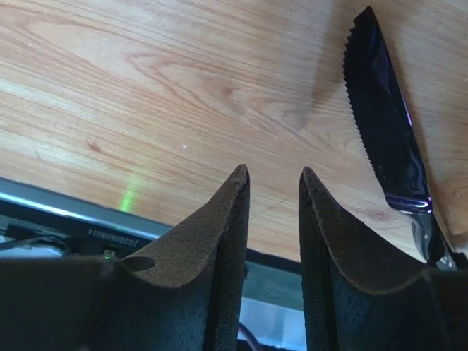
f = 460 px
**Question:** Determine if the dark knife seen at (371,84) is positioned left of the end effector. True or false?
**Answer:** false

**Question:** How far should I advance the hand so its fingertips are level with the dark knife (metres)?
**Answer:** 0.008

